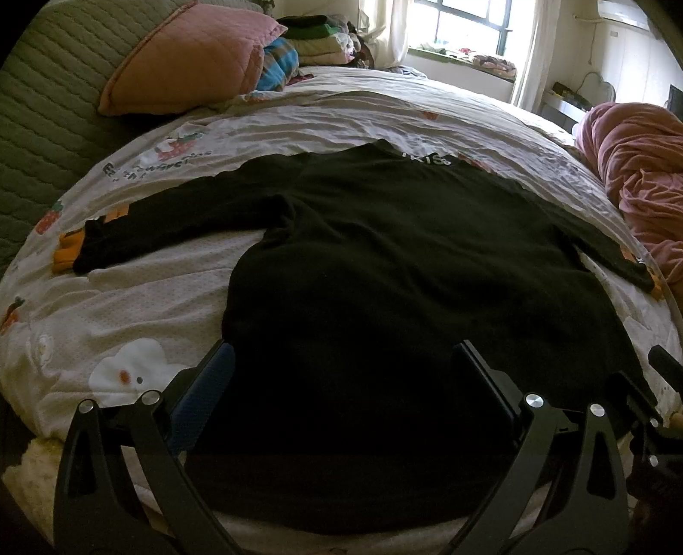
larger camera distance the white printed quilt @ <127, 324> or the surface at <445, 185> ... the surface at <445, 185>
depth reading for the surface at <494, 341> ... 7 inches
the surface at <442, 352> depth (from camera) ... 6 inches
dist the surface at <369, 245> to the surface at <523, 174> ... 17 inches
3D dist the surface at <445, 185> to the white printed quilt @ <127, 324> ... 16 inches
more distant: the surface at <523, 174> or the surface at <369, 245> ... the surface at <523, 174>
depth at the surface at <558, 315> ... 7 inches
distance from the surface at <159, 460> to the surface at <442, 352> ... 6 inches
